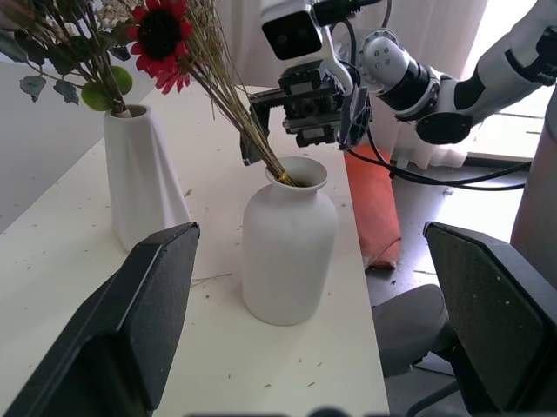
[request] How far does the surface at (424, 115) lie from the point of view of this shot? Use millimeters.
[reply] 423 mm
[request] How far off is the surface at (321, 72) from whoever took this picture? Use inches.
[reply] 10.7 in
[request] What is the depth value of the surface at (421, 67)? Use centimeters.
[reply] 39.5 cm
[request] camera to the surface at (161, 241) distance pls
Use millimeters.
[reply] 81 mm
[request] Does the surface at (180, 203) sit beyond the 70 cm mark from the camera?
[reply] no
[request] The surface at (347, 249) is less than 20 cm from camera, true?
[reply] no
